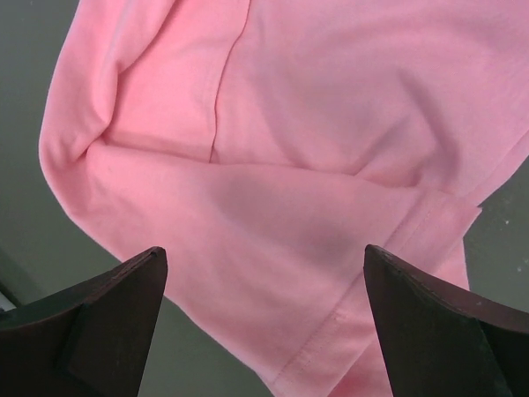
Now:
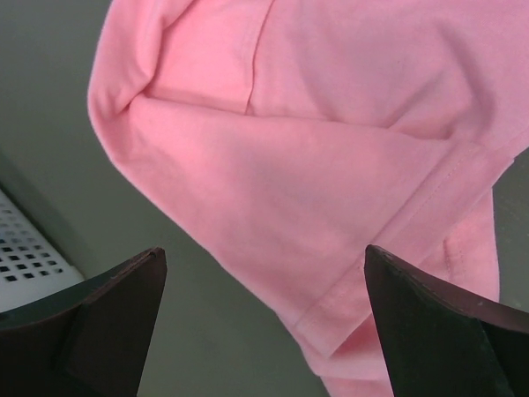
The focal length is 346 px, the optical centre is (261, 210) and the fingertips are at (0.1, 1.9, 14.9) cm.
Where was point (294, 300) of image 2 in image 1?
[270, 356]
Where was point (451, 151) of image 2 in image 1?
[420, 200]
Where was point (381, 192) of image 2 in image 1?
[354, 240]
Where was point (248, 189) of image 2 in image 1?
[216, 237]
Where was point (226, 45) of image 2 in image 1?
[186, 89]
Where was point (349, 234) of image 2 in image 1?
[324, 283]
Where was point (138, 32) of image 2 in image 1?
[93, 76]
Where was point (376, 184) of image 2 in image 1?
[348, 232]
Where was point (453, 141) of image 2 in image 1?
[421, 189]
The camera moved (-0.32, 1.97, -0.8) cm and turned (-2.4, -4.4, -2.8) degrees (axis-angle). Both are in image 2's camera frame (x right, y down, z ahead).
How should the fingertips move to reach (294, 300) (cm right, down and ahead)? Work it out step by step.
Match in image 1: (270, 356)
Lens distortion: small
Without the rotation = (270, 356) rotated by (2.4, 4.4, 2.8) degrees = (290, 341)
Disparity in y = 341 − 300 = 41 px
Pixels from centre = 341 − 210 = 131 px
Depth = (focal length × move down − pixels from centre × move ahead) / disparity = (346 × 1.97 − 131 × (-0.8)) / 41 = (681.62 − (-104.8)) / 41 = 786.42 / 41 = 19.2 cm
Right of the camera = (x − centre x) × depth / focal length = (294 − 261) × 19.2 / 346 = 1.8 cm
Down from the camera = (y − centre y) × depth / focal length = (300 − 210) × 19.2 / 346 = 5.0 cm
Offset = (right, down, depth) − fingertips = (1.8, 5.0, 19.2) − (0.1, 1.9, 14.9) = (1.7, 3.1, 4.3) cm
Between the fingers? no
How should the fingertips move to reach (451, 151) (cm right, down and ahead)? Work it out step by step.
Match in image 1: (420, 200)
Lens distortion: small
Without the rotation = (420, 200) rotated by (2.4, 4.4, 2.8) degrees = (454, 194)
Disparity in y = 194 − 151 = 43 px
Pixels from centre = 194 − 210 = -16 px
Depth = (focal length × move down − pixels from centre × move ahead) / disparity = (346 × 1.97 − (-16) × (-0.8)) / 43 = (681.62 − 12.8) / 43 = 668.82 / 43 = 15.6 cm
Right of the camera = (x − centre x) × depth / focal length = (451 − 261) × 15.6 / 346 = 8.6 cm
Down from the camera = (y − centre y) × depth / focal length = (151 − 210) × 15.6 / 346 = -2.7 cm
Offset = (right, down, depth) − fingertips = (8.6, -2.7, 15.6) − (0.1, 1.9, 14.9) = (8.5, -4.6, 0.7) cm
Between the fingers? no
